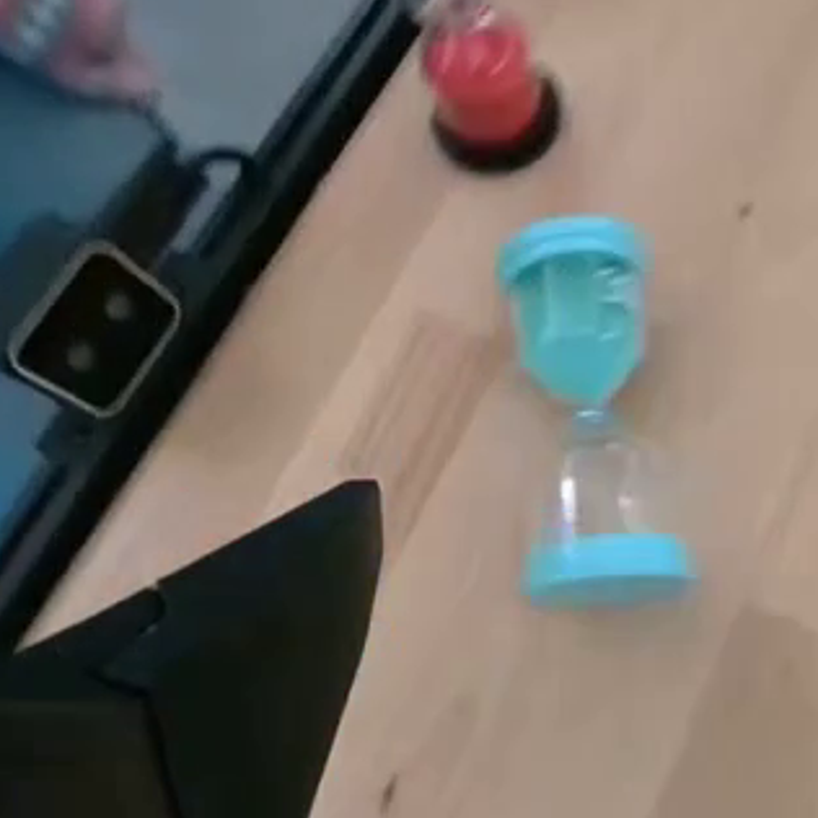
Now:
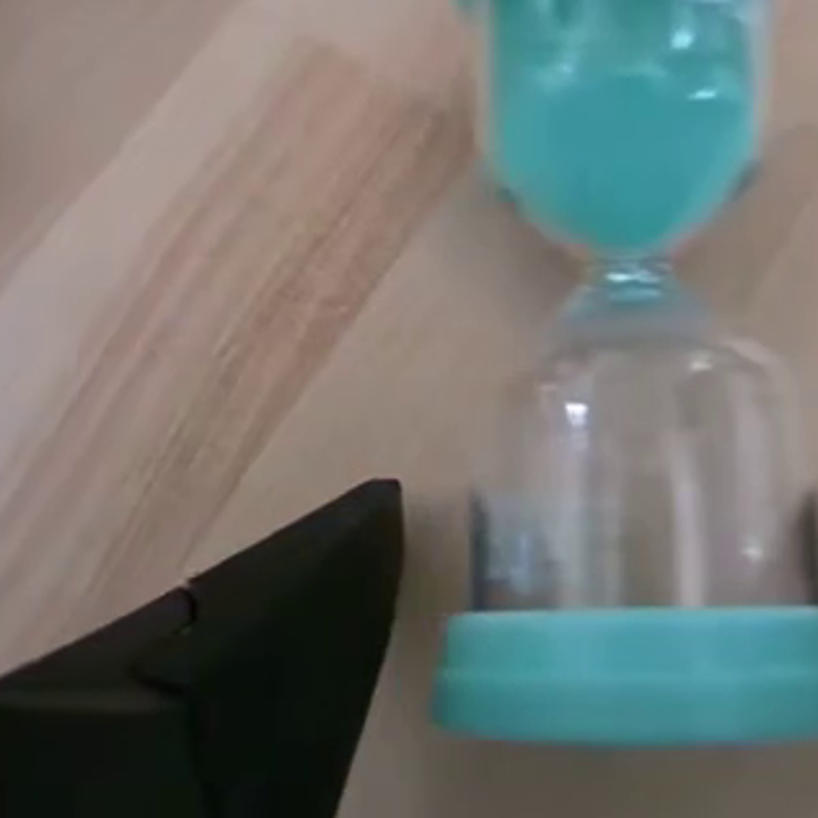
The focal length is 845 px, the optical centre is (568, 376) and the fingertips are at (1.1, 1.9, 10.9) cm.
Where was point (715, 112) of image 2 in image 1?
[614, 343]
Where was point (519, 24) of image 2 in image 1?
[534, 306]
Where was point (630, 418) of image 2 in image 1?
[584, 478]
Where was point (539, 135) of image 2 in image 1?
[543, 357]
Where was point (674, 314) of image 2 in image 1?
[606, 428]
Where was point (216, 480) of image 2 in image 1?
[402, 528]
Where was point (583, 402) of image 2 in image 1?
[563, 472]
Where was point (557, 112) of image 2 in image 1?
[549, 348]
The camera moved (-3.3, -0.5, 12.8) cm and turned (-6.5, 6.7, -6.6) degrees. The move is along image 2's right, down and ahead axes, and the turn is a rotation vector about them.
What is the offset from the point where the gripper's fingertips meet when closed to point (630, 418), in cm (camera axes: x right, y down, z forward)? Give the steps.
Same point in image 1: (584, 478)
Lens distortion: small
With the camera's turn undone = (584, 478) rotated by (6.5, -6.7, 6.6) degrees = (479, 377)
Shift in x = 479 - 630 = -151 px
Pixels from centre = 479 - 568 = -89 px
Depth = (focal length · move right - pixels from centre · move ahead) / shift = (845 · (-3.3) - (-89) · 12.8) / (-151) = (-2788.5 - (-1139.2)) / (-151) = -1649.3 / (-151) = 10.9 cm
Right of the camera = (x - centre x) · depth / focal length = (630 - 568) · 10.9 / 845 = 0.8 cm
Down from the camera = (y - centre y) · depth / focal length = (418 - 376) · 10.9 / 845 = 0.5 cm
Offset = (right, down, depth) - fingertips = (0.8, 0.5, 10.9) - (1.1, 1.9, 10.9) = (-0.3, -1.4, 0.0) cm
Would the fingertips close on that exact spot? maybe
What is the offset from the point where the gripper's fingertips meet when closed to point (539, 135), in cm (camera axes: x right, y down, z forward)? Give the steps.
Same point in image 1: (543, 357)
Lens distortion: small
With the camera's turn undone = (543, 357) rotated by (6.5, -6.7, 6.6) degrees = (451, 251)
Shift in y = 251 - 135 = 116 px
Pixels from centre = 251 - 376 = -125 px
Depth = (focal length · move down - pixels from centre · move ahead) / shift = (845 · (-0.5) - (-125) · 12.8) / 116 = (-422.5 - (-1600)) / 116 = 1177.5 / 116 = 10.2 cm
Right of the camera = (x - centre x) · depth / focal length = (539 - 568) · 10.2 / 845 = -0.4 cm
Down from the camera = (y - centre y) · depth / focal length = (135 - 376) · 10.2 / 845 = -2.9 cm
Offset = (right, down, depth) - fingertips = (-0.4, -2.9, 10.2) - (1.1, 1.9, 10.9) = (-1.5, -4.8, -0.7) cm
Would the fingertips close on that exact spot? no
